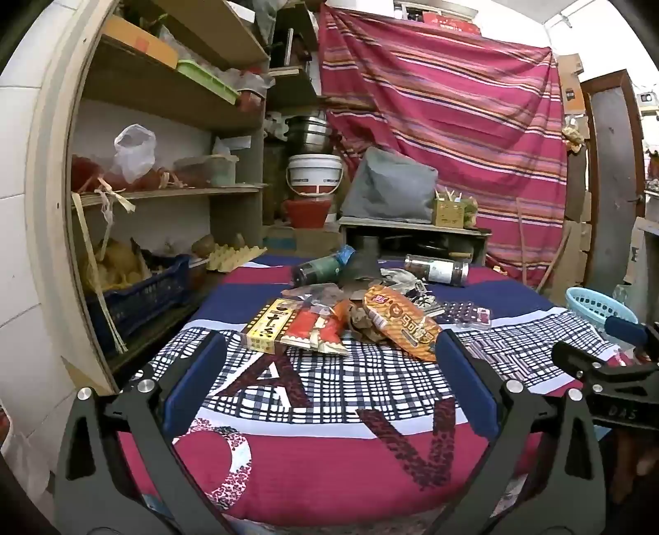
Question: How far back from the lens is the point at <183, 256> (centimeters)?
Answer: Around 59.3 centimeters.

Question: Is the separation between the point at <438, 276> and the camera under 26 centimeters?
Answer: No

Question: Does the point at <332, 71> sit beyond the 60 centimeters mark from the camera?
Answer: Yes

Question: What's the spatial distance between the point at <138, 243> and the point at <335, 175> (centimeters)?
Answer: The distance is about 101.9 centimeters.

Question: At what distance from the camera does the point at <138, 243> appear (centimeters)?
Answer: 64.8 centimeters.

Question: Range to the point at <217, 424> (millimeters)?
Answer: The depth is 178 millimeters.

